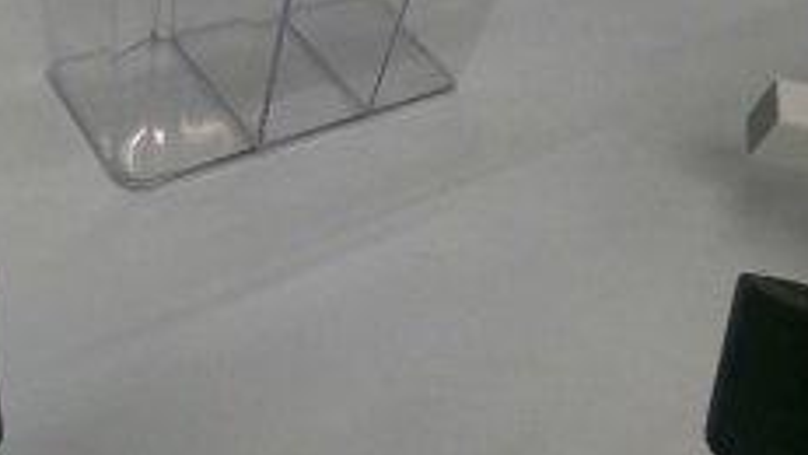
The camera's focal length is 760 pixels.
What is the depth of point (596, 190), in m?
0.246
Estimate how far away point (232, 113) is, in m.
0.209
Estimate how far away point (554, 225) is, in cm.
23.2
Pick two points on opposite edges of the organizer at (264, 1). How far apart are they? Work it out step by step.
True size ≈ 13.1 cm
Edges: (47, 29), (480, 29)
Apparent size = 480 - 47 = 433 px
